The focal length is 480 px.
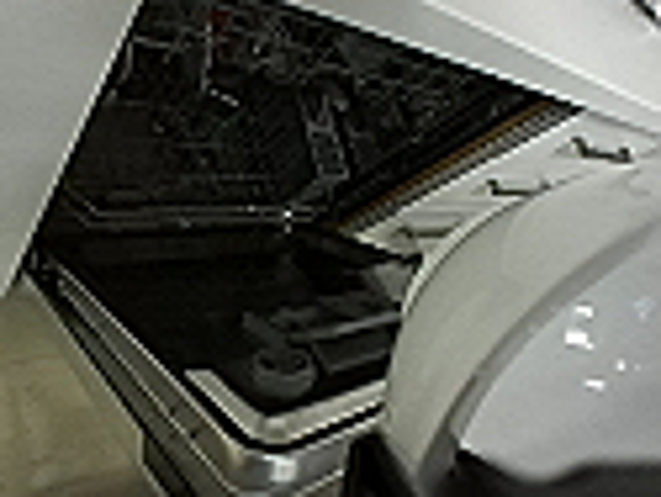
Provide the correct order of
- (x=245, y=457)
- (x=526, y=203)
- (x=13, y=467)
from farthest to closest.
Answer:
(x=13, y=467) → (x=245, y=457) → (x=526, y=203)

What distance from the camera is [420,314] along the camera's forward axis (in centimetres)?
17.6

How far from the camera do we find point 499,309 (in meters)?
0.14

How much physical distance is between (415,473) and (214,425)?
298 millimetres

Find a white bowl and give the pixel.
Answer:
(594,346)

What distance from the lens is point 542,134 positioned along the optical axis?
78.2 cm

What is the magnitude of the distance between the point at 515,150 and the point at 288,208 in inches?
17.18

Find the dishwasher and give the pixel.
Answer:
(235, 304)

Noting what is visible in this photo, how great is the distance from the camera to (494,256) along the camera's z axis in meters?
0.16

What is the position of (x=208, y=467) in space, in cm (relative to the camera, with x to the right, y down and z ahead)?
(-9.6, 17.4, 37.7)

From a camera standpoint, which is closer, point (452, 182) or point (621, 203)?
point (621, 203)

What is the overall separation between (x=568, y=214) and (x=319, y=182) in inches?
31.54

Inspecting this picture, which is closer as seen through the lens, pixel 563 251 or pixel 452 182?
pixel 563 251

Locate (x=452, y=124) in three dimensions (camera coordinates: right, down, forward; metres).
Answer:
(0.218, -0.224, 0.868)

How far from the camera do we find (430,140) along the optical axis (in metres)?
0.91

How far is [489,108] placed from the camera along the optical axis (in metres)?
0.80

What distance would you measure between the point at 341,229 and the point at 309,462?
71.4cm

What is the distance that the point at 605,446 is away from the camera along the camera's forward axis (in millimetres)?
173

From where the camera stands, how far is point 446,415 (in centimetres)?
12.1
